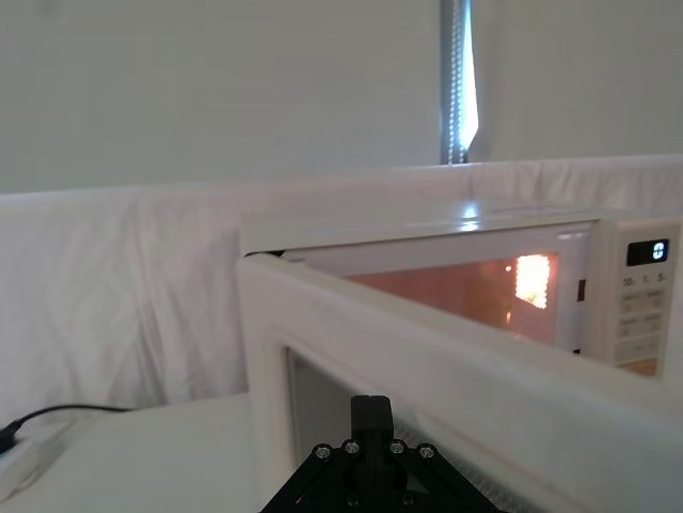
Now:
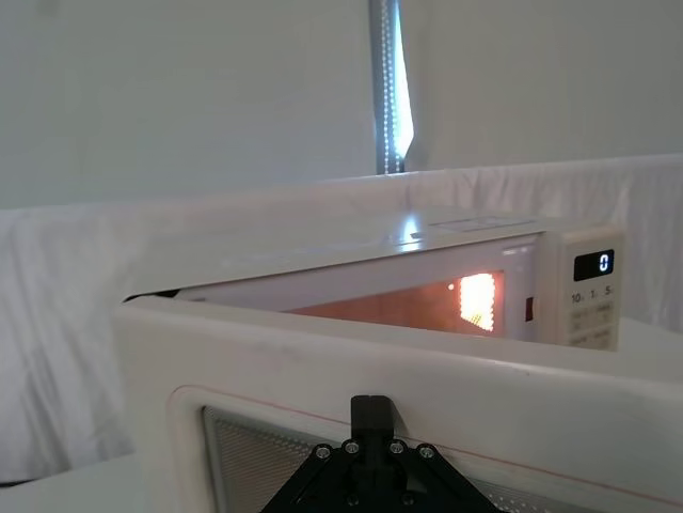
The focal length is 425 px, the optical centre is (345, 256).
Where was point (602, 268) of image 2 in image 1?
[656, 256]
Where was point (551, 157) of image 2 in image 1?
[619, 152]
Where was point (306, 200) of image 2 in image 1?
[376, 186]
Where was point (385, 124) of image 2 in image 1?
[451, 117]
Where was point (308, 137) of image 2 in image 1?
[377, 128]
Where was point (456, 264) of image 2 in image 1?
[513, 244]
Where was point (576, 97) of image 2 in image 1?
[651, 91]
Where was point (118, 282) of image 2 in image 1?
[213, 252]
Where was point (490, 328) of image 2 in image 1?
[543, 306]
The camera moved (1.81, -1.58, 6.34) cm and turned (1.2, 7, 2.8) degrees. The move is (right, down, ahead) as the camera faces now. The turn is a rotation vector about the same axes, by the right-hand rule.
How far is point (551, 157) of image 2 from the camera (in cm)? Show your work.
In image 1: (619, 152)
Lens distortion: small
With the camera's turn undone = (619, 152) rotated by (-1.2, -7, -2.8) degrees = (545, 157)
Disparity in x = 545 - 551 = -6 px, too small to triangulate
Depth by eye ≈ 104.2 cm
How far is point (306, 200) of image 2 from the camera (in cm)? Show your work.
In image 1: (376, 186)
Lens distortion: small
With the camera's turn undone = (376, 186) rotated by (-1.2, -7, -2.8) degrees = (321, 195)
Disparity in x = 321 - 306 = 15 px
Pixels from centre = 321 - 345 = -24 px
Depth = (focal length × move right - pixels from centre × move ahead) / disparity = (425 × 1.81 - (-24) × 6.34) / 15 = (769.25 - (-152.16)) / 15 = 921.41 / 15 = 61.4 cm
